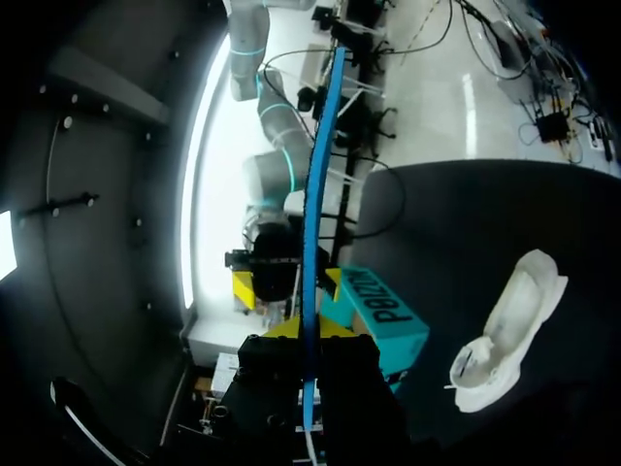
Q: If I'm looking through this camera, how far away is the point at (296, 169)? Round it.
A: ~0.4 m
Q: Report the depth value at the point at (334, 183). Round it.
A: ~3.1 m
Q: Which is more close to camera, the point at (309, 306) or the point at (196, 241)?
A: The point at (309, 306)
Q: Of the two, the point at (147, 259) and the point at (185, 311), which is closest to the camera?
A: The point at (147, 259)
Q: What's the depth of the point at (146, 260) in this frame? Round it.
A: ~2.6 m
